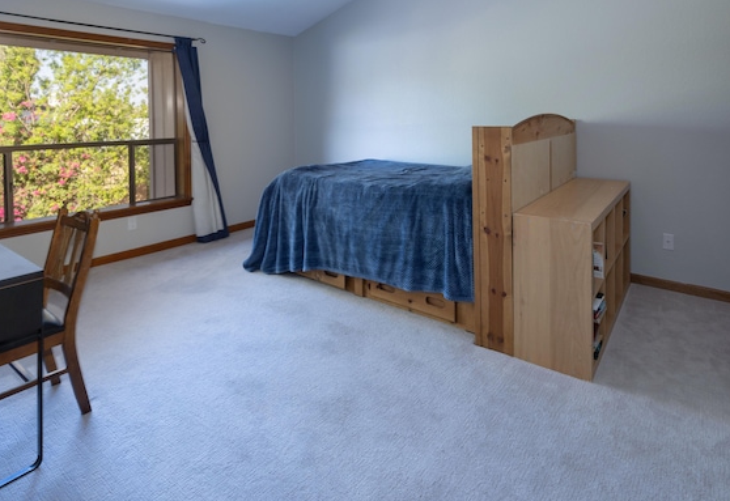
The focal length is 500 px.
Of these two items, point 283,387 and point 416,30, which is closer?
point 283,387

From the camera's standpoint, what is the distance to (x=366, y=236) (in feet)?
10.4

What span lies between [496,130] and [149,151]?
3476mm

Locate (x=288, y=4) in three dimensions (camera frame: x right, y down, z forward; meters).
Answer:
(-0.70, -2.26, 4.68)

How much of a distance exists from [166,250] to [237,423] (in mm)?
3092

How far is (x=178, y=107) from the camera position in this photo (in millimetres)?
4728

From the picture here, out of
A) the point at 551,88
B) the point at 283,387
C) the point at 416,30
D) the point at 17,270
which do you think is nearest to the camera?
the point at 17,270

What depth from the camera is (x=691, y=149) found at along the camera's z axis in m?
3.12

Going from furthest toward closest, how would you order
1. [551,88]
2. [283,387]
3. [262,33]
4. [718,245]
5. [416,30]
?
[262,33], [416,30], [551,88], [718,245], [283,387]

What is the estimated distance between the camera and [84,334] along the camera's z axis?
9.27 feet

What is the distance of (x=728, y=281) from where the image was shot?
10.1ft

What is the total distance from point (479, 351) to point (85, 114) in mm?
3668

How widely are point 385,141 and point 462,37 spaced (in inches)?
47.0

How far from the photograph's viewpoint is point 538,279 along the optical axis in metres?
2.30

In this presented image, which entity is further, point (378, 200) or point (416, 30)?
point (416, 30)

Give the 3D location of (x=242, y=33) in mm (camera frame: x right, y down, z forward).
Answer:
(-1218, -2168, 5091)

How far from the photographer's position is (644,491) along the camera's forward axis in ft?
5.00

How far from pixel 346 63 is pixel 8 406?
162 inches

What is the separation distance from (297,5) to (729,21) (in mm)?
3456

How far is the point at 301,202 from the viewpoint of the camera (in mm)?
3568

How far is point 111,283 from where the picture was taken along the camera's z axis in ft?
12.3

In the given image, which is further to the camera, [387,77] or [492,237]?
[387,77]

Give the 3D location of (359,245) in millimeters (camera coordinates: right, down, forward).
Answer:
(-36, -34, 3222)
